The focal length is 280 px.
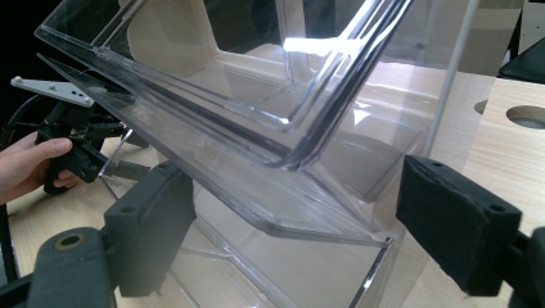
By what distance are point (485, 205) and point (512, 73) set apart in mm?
1130

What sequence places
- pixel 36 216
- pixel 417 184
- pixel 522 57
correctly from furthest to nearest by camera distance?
pixel 522 57 > pixel 36 216 > pixel 417 184

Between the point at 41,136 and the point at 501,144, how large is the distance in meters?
0.539

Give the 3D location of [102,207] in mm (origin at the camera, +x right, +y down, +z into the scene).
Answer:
(-221, 70, 361)

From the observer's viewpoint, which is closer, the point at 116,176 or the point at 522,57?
the point at 116,176

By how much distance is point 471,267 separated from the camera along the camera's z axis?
67mm

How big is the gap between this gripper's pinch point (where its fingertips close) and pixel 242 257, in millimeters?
185

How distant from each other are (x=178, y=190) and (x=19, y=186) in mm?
405

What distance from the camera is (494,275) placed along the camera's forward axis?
0.219 ft

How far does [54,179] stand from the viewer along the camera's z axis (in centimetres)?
37.7

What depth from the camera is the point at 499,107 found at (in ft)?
1.213

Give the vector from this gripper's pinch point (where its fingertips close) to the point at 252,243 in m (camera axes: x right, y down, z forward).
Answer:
(-0.028, 0.083, 0.165)

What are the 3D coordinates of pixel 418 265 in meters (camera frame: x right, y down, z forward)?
(0.111, 0.084, 0.210)

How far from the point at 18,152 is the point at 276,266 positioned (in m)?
0.325

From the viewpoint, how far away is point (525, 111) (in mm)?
362

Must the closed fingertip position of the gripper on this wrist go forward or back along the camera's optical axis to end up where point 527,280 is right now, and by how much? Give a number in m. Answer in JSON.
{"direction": "back", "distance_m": 0.053}

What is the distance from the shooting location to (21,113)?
0.326 metres

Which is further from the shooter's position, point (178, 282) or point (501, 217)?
point (178, 282)

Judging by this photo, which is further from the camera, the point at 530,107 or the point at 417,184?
the point at 530,107

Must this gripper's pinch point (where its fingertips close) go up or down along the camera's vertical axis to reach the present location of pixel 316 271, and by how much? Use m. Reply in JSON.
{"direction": "down", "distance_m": 0.097}

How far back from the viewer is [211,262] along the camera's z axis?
271 millimetres

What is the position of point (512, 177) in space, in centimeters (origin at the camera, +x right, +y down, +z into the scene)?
(24.3, 2.4, 28.1)

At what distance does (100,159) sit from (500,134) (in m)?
0.488

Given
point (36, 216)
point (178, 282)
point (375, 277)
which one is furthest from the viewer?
point (36, 216)

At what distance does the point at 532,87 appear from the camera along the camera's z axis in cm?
38.7

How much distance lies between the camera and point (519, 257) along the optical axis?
6.2cm

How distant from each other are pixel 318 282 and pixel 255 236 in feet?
0.252
